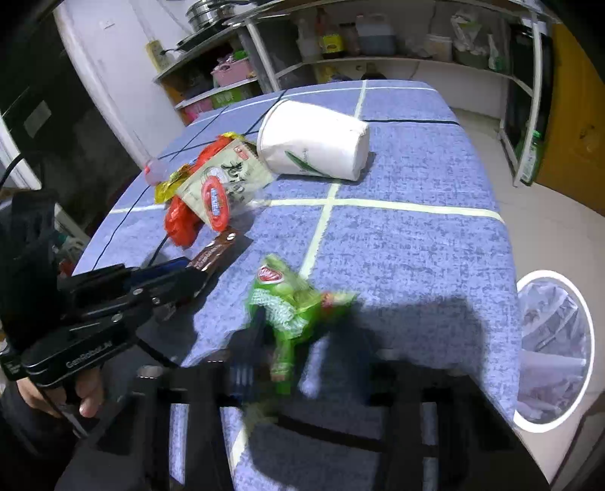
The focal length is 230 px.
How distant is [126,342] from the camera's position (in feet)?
0.30

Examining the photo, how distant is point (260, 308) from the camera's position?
11.2cm

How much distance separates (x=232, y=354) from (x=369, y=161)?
0.20m

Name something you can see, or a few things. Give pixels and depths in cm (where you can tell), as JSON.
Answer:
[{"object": "brown sachet", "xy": [216, 251], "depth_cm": 16.2}, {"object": "green snack packet", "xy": [287, 302], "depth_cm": 10.8}, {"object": "lined bin", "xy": [552, 348]}]

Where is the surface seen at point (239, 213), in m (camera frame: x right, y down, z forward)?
(-0.057, -0.038, 0.208)

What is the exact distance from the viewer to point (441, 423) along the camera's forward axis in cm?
5.1

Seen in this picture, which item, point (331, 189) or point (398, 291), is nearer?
point (398, 291)

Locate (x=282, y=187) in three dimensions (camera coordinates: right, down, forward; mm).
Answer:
(-17, -63, 213)

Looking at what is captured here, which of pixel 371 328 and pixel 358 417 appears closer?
pixel 358 417

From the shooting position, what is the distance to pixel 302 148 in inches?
6.74

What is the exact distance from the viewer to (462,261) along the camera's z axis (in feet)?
0.40

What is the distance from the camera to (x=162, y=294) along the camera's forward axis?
0.412 ft

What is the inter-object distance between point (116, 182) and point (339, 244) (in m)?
2.99

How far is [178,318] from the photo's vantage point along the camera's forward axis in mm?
158

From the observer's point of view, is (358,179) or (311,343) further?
(358,179)

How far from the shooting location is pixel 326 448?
86 mm

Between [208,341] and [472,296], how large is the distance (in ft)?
0.56

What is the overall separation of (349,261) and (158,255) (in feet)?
0.62
